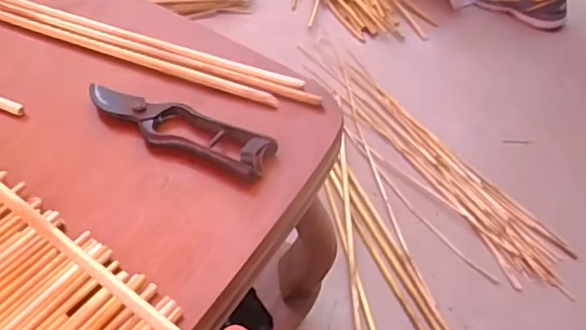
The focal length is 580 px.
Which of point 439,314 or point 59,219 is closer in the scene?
point 59,219

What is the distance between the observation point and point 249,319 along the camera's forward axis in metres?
0.70

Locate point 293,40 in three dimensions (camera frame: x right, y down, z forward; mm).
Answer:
(0, -263, 1233)

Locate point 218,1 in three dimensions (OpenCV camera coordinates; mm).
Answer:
(-165, -364, 1286)

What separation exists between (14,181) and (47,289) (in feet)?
0.41

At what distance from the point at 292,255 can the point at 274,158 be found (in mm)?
273

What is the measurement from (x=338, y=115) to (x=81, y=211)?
0.779ft

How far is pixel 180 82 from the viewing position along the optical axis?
1.839 ft

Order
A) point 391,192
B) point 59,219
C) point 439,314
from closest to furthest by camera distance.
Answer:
point 59,219 → point 439,314 → point 391,192

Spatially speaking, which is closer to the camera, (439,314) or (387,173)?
(439,314)

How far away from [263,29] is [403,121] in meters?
0.39

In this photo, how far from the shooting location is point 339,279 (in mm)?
856

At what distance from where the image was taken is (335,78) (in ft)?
3.75

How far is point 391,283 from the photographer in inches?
33.59

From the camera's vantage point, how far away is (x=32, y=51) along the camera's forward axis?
23.52 inches

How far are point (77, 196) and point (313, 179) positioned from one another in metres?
0.20

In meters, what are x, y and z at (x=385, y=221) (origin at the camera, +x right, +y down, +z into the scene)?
(0.148, 0.091, 0.937)

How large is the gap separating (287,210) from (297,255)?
27.7 cm

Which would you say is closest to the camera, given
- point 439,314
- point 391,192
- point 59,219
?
point 59,219

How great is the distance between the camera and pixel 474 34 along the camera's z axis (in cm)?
133.5

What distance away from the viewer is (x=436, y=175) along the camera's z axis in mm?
1001

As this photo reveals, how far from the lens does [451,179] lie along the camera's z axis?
996 mm
